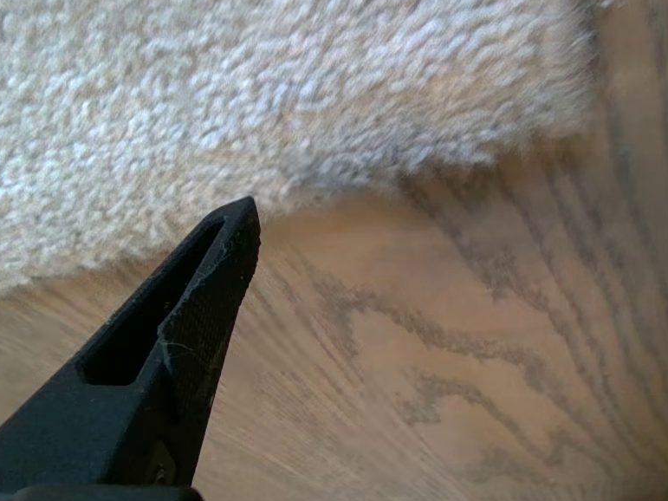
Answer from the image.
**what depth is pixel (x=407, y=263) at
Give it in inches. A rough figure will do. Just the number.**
8

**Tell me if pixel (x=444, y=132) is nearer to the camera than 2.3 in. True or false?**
false

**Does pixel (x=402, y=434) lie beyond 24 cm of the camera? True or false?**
true

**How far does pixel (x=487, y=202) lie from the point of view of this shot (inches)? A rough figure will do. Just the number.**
7

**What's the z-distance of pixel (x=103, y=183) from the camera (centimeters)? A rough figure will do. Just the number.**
16

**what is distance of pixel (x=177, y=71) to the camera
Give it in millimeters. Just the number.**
135

